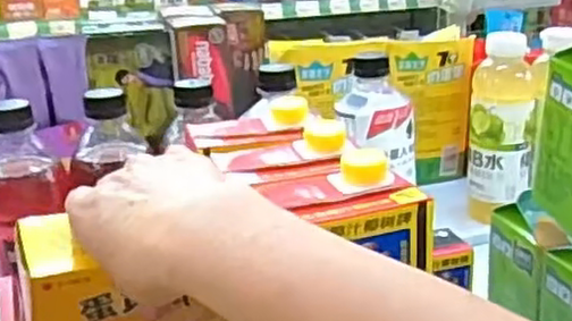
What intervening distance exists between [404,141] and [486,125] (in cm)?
18.4

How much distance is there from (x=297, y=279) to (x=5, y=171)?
1.138ft

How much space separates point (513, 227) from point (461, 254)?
10.4 cm

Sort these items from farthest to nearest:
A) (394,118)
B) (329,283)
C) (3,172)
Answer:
(394,118)
(3,172)
(329,283)

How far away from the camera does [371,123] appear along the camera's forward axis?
63.9 cm

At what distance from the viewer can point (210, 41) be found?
838 mm

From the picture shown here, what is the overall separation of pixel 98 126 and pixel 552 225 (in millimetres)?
338

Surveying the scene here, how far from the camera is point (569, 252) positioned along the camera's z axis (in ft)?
1.663

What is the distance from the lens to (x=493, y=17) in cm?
106.3

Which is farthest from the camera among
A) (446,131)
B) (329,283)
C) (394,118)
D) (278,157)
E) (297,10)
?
(297,10)

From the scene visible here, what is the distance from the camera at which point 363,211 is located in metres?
0.399

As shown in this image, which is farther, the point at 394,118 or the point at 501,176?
the point at 501,176

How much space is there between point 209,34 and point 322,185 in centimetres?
43.9

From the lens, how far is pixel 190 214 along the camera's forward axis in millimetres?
338

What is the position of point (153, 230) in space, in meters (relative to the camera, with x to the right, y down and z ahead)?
(-0.055, 0.030, 0.342)

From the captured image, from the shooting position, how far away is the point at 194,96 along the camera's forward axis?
62.4cm

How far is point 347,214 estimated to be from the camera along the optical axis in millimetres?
397

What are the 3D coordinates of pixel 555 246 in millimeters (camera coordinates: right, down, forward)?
(184, 59, 524)

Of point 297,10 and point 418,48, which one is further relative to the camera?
point 297,10

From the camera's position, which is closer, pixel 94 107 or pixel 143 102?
pixel 94 107

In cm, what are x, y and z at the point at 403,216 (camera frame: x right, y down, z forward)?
(6.1, 2.9, 40.4)

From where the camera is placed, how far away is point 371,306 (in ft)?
0.911
